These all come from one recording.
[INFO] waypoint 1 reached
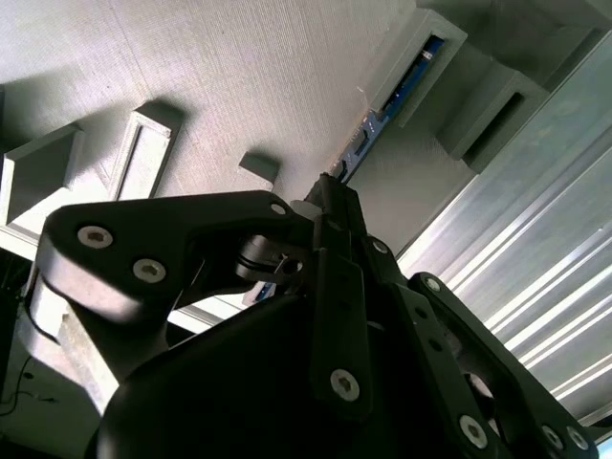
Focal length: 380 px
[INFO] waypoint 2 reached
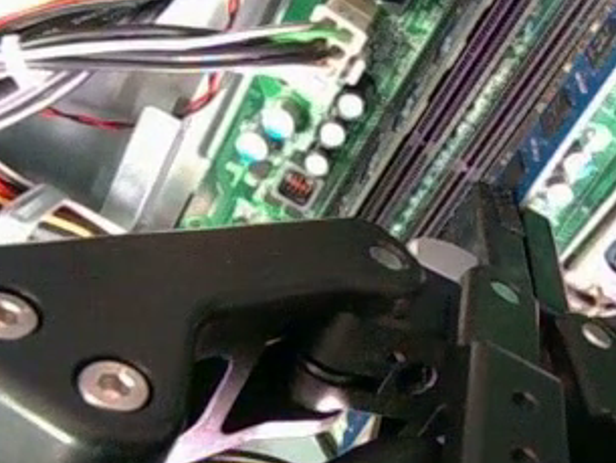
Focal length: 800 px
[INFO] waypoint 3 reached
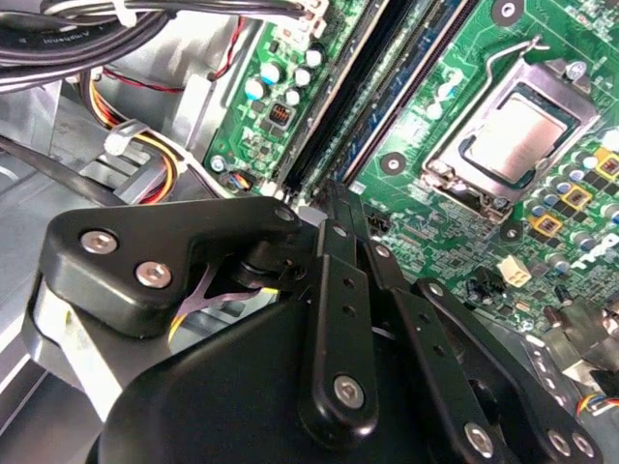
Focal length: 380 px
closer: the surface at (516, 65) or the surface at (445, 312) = the surface at (445, 312)
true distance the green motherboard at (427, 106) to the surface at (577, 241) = 11 cm
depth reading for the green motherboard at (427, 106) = 17 cm
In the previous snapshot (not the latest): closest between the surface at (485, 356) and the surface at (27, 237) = the surface at (485, 356)
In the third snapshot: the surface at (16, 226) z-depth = 11 cm
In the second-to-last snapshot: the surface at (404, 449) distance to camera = 9 cm
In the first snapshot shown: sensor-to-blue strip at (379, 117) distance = 14 cm
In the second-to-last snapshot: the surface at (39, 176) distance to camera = 25 cm
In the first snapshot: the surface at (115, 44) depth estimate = 15 cm
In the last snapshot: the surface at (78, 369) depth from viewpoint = 7 cm
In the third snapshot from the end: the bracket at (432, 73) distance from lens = 12 cm
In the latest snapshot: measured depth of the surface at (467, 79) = 16 cm
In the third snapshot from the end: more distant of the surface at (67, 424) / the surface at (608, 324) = the surface at (67, 424)
